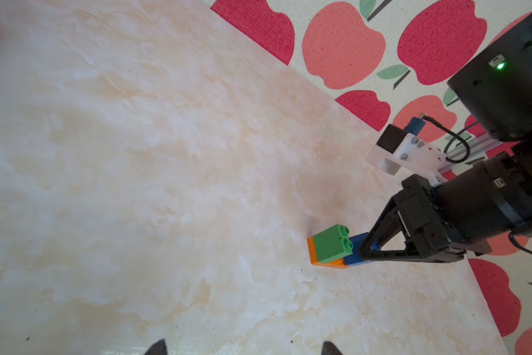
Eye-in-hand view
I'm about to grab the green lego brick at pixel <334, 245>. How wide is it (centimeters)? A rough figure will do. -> 4
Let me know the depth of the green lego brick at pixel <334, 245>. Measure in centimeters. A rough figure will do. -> 28
